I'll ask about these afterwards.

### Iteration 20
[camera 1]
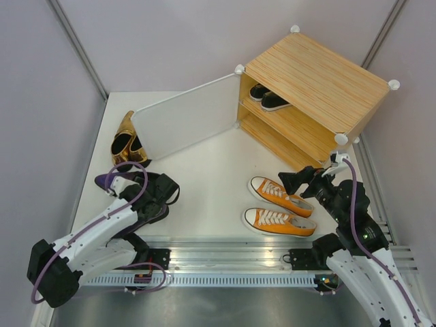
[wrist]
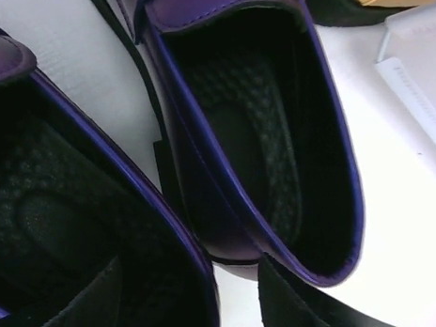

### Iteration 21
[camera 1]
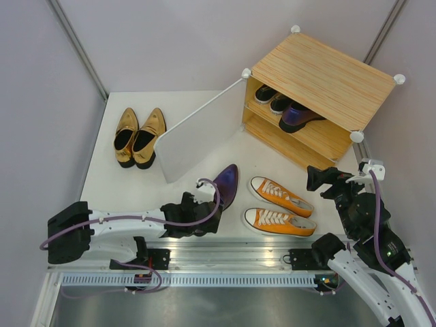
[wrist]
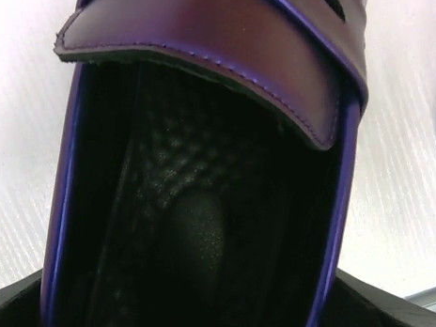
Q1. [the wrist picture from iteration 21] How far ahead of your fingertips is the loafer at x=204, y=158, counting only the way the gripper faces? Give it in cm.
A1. 1.8 centimetres or so.

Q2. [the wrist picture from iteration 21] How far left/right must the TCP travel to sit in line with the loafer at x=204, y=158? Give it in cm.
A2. 0.7 centimetres right, more or less.

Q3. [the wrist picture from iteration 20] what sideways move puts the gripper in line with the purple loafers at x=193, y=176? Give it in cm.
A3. Roughly 0.3 centimetres right for the purple loafers at x=193, y=176.

